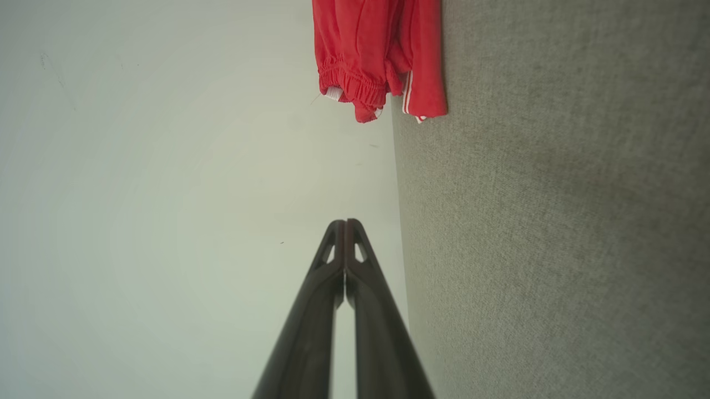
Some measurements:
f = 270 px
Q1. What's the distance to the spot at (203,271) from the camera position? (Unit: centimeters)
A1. 57.2

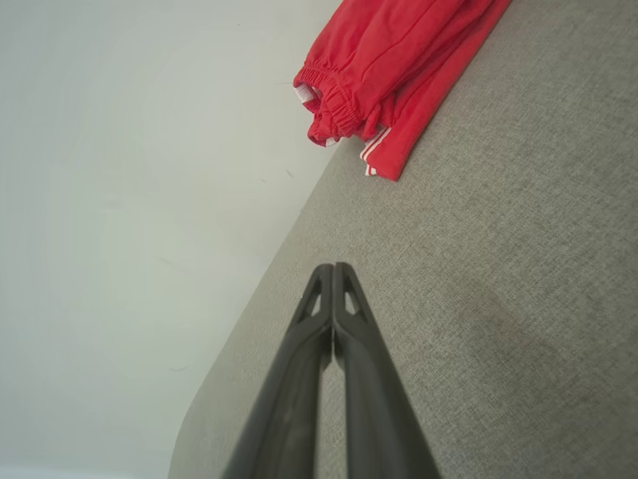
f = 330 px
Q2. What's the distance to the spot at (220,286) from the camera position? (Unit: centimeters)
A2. 61.9

